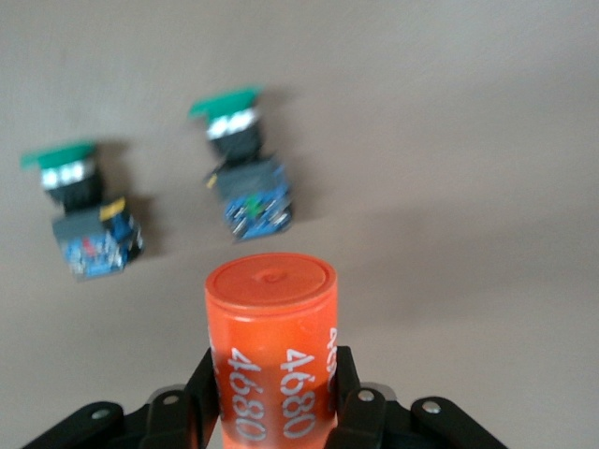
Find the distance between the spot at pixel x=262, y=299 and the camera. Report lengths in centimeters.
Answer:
It's 11.2 centimeters away.
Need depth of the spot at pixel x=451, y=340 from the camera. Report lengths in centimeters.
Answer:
Roughly 24.5 centimeters.
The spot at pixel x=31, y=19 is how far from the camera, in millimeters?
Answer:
Somewhere near 199 millimeters.
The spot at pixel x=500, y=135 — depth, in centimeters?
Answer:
Estimated at 20.0 centimeters.
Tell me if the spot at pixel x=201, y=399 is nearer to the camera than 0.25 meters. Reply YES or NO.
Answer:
YES
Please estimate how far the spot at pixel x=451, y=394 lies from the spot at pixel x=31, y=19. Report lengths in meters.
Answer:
Close to 0.353 meters.
